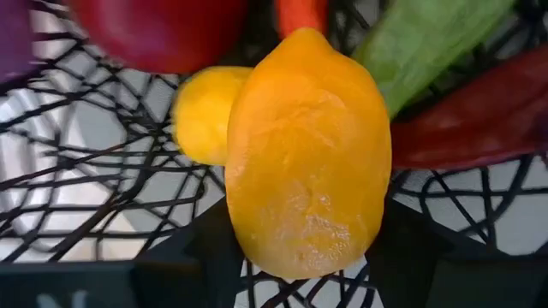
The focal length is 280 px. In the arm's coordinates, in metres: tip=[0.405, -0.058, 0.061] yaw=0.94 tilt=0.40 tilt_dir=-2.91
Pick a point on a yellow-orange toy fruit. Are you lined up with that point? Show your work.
Yellow-orange toy fruit: pixel (305, 162)
Spot straight below the gripper: (299, 199)
Error right in the image ≈ 0.010 m
Error up in the image ≈ 0.021 m
Image right, in the arm's axes = (cos(yaw), sin(yaw)) = (cos(0.94), sin(0.94)) = (0.590, 0.808)
Image up, in the arm's axes = (-sin(yaw), cos(yaw)) = (-0.808, 0.590)
Move = error right * image right + error up * image up = 0.010 * (0.590, 0.808) + 0.021 * (-0.808, 0.590) = (-0.011, 0.020) m
Goal = tip + move = (0.405, -0.058) + (-0.011, 0.020) = (0.394, -0.038) m
Length of the move = sqrt((-0.011)^2 + 0.020^2) = 0.023 m
Lined up (within 0.02 m)? 0.023 >= 0.02, so no
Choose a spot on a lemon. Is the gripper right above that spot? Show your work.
Lemon: pixel (201, 111)
Spot straight below the gripper: (299, 199)
Error right in the image ≈ -0.045 m
Error up in the image ≈ 0.035 m
Image right, in the arm's axes = (cos(yaw), sin(yaw)) = (cos(0.94), sin(0.94)) = (0.590, 0.808)
Image up, in the arm's axes = (-sin(yaw), cos(yaw)) = (-0.808, 0.590)
Move = error right * image right + error up * image up = -0.045 * (0.590, 0.808) + 0.035 * (-0.808, 0.590) = (-0.055, -0.016) m
Goal = tip + move = (0.405, -0.058) + (-0.055, -0.016) = (0.350, -0.074) m
Length of the move = sqrt((-0.055)^2 + (-0.016)^2) = 0.057 m
Lined up (within 0.02 m)? 0.057 >= 0.02, so no
